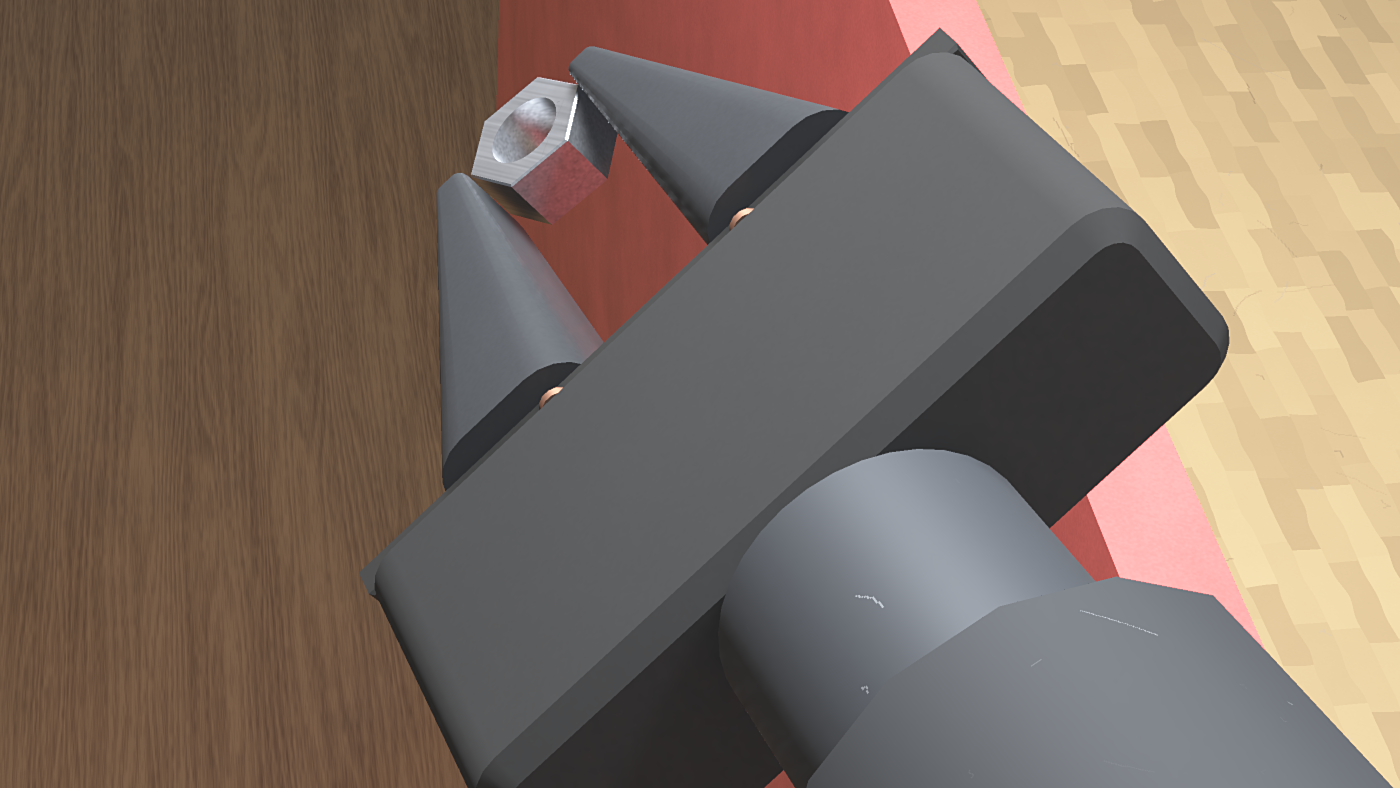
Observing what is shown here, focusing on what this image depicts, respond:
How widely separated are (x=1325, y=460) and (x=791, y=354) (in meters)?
0.53

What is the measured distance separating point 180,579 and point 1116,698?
153.2 cm

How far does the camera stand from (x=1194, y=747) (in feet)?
0.76

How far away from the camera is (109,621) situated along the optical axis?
168.2 cm

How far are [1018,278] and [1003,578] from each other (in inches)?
1.53

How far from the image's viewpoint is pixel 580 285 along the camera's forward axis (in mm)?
1132

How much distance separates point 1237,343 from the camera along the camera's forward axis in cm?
84.4

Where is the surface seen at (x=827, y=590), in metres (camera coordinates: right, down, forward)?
(0.014, 0.021, 0.273)

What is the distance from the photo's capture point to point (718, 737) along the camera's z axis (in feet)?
0.99

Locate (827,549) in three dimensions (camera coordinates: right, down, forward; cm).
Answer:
(1.4, 1.7, 27.6)

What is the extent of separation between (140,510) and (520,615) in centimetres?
150.2

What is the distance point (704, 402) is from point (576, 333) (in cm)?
4.7

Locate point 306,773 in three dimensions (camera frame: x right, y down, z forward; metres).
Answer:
(-0.247, 0.239, 1.598)

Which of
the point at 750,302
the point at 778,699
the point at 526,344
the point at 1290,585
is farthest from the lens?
the point at 1290,585

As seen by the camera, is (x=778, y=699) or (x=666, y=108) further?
(x=666, y=108)

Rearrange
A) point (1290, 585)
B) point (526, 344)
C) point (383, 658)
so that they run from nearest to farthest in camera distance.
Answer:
point (526, 344) < point (1290, 585) < point (383, 658)

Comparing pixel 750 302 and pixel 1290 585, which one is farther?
pixel 1290 585

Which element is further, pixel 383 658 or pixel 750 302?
pixel 383 658

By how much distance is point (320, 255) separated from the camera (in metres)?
1.99

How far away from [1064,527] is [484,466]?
0.559 feet

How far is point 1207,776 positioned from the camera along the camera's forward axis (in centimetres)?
22.7

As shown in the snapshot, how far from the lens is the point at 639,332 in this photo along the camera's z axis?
323 mm

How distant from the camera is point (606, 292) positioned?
41.38 inches
